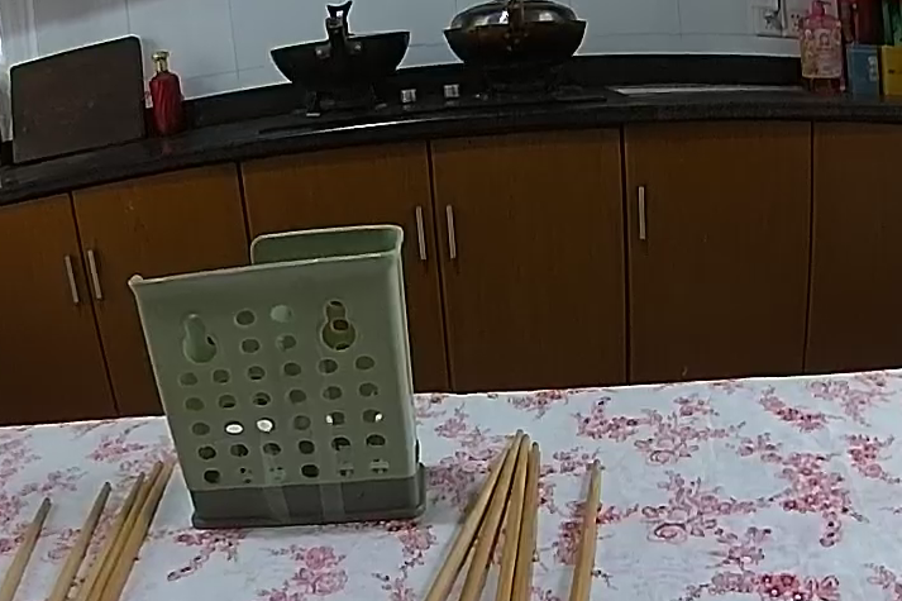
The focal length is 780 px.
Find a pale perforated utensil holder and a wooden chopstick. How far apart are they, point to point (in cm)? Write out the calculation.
Pale perforated utensil holder: at (281, 359), depth ≈ 36.9 cm
Wooden chopstick: at (583, 559), depth ≈ 35.4 cm
Gap in the image plane ≈ 17.1 cm
Depth gap = 36.9 - 35.4 = 1.5 cm
Distance = √(gap in the image plane² + depth gap²) = √(17.1² + 1.5²) = 17.2 cm
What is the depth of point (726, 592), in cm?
32.2
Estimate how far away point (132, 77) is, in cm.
183.7
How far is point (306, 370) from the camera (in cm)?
37.2
